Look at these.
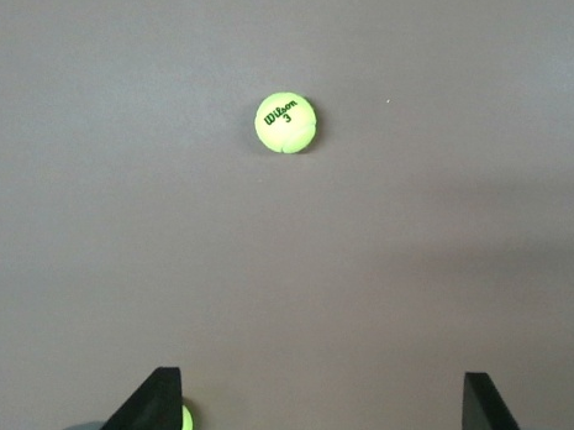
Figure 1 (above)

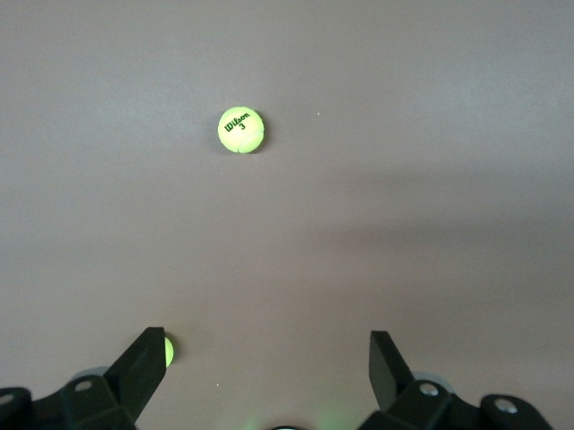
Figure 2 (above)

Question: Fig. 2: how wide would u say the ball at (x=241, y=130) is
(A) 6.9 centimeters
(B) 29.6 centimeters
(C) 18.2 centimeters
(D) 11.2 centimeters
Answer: A

